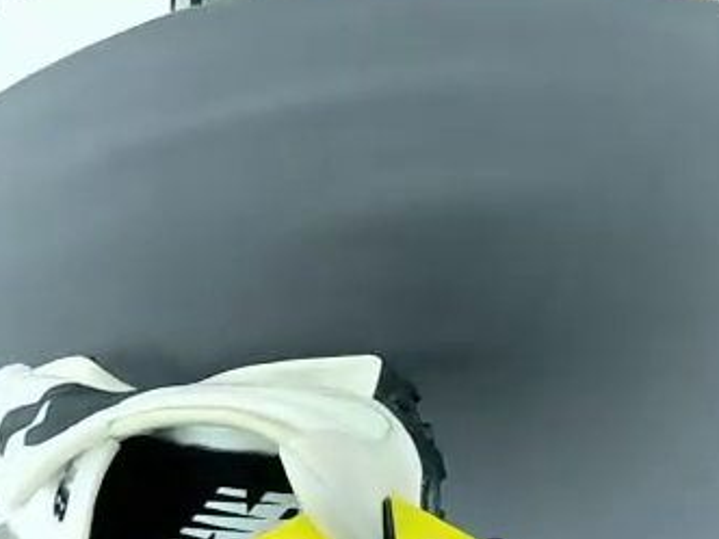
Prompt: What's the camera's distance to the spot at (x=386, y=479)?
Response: Approximately 0.111 m.

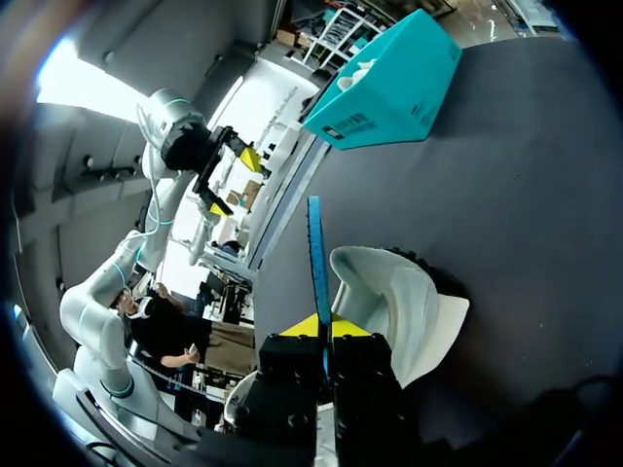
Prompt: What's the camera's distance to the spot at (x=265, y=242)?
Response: Approximately 1.162 m.

